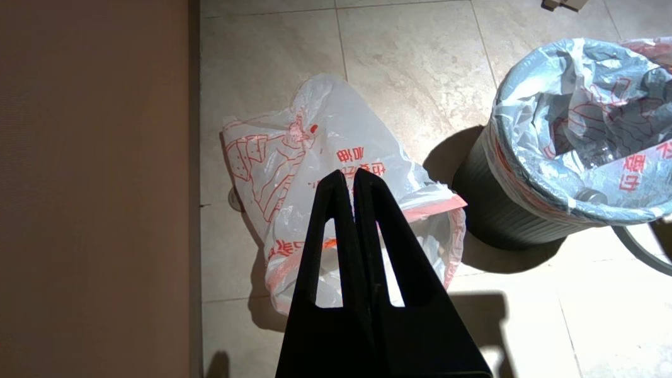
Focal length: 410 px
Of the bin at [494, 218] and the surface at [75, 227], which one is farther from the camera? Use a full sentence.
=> Looking at the surface at [75, 227] and the bin at [494, 218], the one further back is the bin at [494, 218].
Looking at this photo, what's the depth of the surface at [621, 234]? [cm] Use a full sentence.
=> Relative to the camera, the surface at [621, 234] sits at a depth of 74.3 cm.
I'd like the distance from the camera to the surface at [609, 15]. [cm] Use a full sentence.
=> The surface at [609, 15] lies at roughly 95.7 cm from the camera.
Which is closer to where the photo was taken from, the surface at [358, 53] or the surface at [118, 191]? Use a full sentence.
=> Comparing the surface at [358, 53] and the surface at [118, 191], the smaller distance from the camera belongs to the surface at [118, 191].
